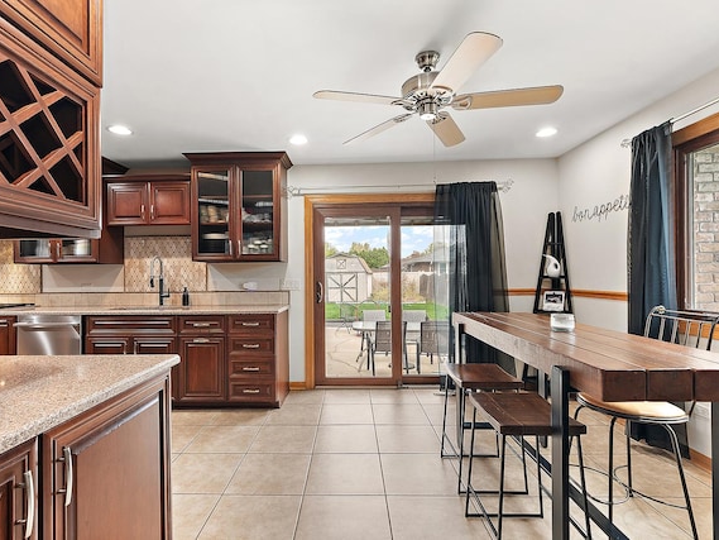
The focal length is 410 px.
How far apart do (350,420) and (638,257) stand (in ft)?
8.34

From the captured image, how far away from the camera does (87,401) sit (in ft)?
3.39

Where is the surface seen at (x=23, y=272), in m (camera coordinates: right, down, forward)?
(-3.63, 0.03, 4.22)

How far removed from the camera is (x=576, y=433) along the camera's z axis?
1.57m

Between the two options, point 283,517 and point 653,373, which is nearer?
point 653,373

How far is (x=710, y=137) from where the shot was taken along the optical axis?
8.82 ft

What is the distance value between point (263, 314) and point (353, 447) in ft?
4.67

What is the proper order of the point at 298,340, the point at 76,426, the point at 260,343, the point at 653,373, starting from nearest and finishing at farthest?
the point at 76,426 < the point at 653,373 < the point at 260,343 < the point at 298,340

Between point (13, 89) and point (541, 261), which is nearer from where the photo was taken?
point (13, 89)

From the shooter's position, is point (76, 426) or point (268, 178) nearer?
point (76, 426)

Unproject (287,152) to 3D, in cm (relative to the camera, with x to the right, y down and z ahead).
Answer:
(-72, -116, 398)

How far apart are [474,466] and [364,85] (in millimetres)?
2589

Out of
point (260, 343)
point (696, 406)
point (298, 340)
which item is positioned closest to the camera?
point (696, 406)

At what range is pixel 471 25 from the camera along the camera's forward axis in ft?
6.74

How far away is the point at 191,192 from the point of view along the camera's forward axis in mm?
3959

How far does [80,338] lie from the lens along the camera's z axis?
358 cm

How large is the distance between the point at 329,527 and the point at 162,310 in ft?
8.21

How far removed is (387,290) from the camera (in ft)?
14.8

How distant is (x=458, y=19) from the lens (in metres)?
2.00

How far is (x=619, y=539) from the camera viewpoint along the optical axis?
1.60 meters

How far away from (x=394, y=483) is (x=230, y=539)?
978mm

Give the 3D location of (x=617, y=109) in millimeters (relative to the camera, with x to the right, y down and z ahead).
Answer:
(1937, -1210, 3145)

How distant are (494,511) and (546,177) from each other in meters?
3.44
